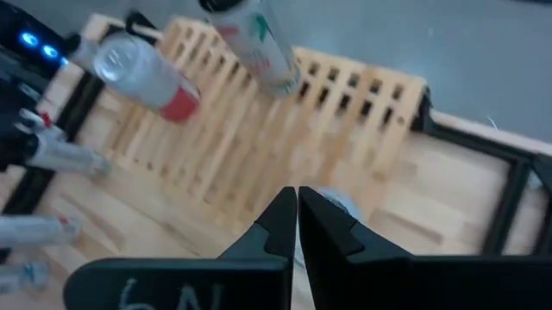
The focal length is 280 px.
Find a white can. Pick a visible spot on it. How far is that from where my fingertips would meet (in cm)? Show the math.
Where the fingertips would meet: pixel (301, 200), depth ~ 10.9 cm
White can: pixel (29, 231), depth ~ 51.3 cm
Forward = object depth - fingertip depth = 51.3 - 10.9 = 40.4 cm
Right of the fingertips ~ -46.3 cm
Down from the fingertips ~ 12.7 cm
Total distance = sqrt(forward**2 + right**2 + down**2) = sqrt(40.4**2 + (-46.3)**2 + 12.7**2) = 62.7 cm
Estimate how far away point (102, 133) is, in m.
0.665
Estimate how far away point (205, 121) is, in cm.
38.3
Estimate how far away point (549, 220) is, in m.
0.371
